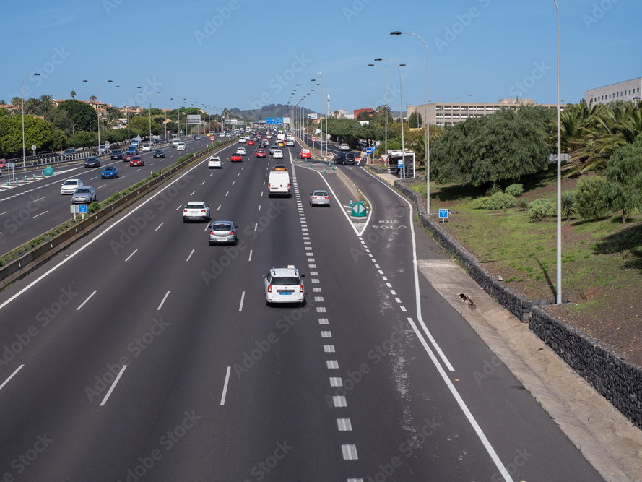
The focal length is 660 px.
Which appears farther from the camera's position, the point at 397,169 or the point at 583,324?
the point at 397,169

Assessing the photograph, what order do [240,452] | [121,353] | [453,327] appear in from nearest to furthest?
[240,452] < [121,353] < [453,327]

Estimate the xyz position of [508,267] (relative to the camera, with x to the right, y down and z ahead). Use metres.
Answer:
(8.49, 1.18, 29.99)

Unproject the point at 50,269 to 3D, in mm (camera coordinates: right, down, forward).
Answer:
(-13005, 1388, 31471)

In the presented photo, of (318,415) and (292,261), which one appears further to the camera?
(292,261)

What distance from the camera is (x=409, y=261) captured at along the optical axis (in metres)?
35.3

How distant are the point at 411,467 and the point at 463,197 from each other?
4467 cm

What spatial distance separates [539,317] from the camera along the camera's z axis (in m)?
22.1

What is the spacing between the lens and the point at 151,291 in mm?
27508

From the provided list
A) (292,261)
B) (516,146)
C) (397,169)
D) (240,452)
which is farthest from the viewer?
(397,169)

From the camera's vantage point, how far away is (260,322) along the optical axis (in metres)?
23.7

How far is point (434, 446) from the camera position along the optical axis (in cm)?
1443

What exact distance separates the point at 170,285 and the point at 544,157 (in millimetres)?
35540

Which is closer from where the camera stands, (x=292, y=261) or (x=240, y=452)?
(x=240, y=452)

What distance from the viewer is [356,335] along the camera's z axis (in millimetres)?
22477

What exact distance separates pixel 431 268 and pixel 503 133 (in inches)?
860

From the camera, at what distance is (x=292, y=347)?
68.8ft

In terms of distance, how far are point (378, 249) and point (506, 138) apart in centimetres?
1928

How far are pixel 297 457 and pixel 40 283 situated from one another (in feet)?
63.8

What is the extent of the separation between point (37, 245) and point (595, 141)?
38.7 metres

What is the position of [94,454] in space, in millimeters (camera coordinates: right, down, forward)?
(-4673, 4404, 13563)

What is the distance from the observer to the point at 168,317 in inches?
939

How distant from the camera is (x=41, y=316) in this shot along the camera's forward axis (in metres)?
23.9
